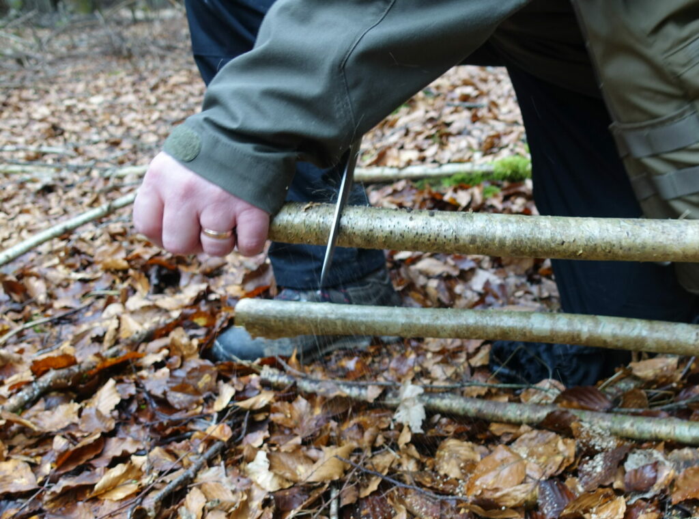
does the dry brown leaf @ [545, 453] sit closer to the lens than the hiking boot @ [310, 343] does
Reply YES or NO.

YES.

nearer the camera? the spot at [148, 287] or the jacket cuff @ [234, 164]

jacket cuff @ [234, 164]

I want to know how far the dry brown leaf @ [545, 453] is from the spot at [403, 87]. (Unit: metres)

0.383

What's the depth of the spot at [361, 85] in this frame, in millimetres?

567

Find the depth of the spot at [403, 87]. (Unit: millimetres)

589

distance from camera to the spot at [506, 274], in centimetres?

100.9

